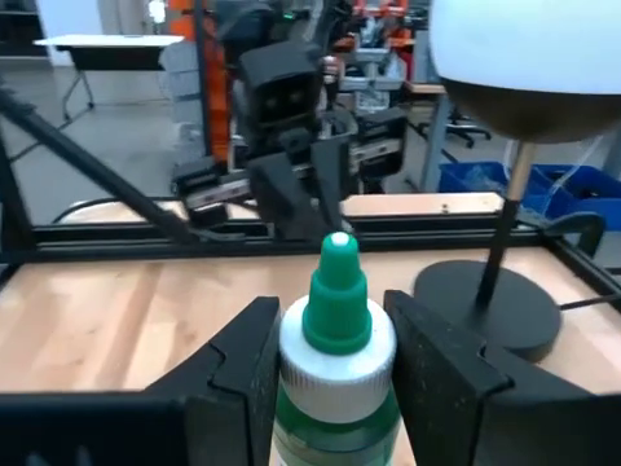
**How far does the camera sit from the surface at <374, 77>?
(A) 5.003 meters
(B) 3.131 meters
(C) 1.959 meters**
C

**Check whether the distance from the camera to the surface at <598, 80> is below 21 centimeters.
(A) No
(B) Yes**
A

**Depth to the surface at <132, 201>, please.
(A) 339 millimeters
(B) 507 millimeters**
B

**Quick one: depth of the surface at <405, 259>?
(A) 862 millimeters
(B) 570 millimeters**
B

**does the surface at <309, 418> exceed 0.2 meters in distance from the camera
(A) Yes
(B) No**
B

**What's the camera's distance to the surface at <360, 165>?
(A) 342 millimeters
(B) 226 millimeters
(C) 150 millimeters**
A

